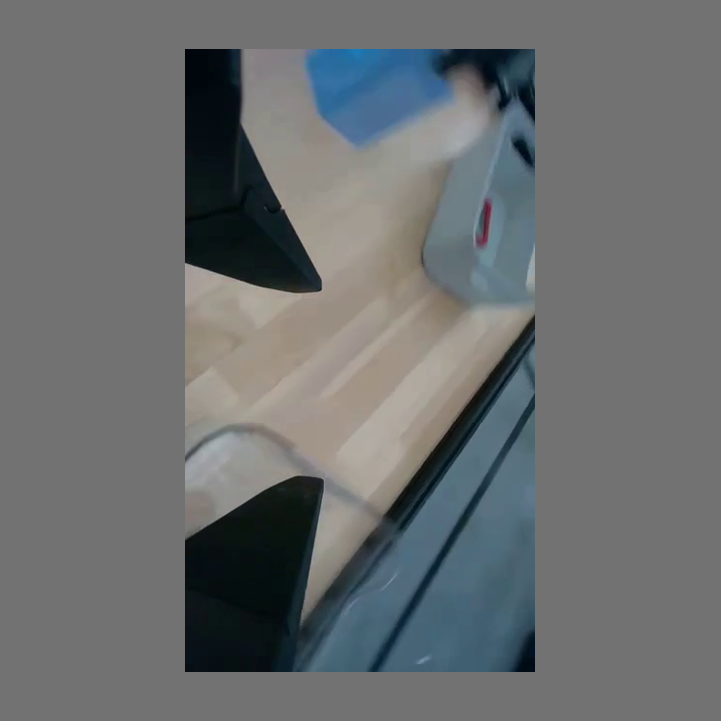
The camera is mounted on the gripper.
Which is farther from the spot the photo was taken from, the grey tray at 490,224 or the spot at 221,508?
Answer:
grey tray at 490,224
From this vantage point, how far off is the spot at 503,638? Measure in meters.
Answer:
1.897
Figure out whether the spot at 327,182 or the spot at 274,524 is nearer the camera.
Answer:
spot at 274,524
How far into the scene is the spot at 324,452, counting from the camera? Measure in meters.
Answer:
0.313
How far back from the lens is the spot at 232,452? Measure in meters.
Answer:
0.266
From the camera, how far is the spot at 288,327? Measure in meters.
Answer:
0.292
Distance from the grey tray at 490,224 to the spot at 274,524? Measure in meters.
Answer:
0.479
